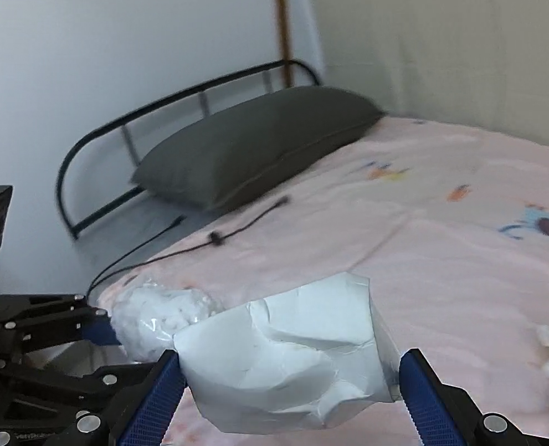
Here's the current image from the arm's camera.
- distance camera to the metal headboard located at (128,141): 0.813 m
- pixel of the grey pillow: (261,136)
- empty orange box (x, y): no empty orange box in view
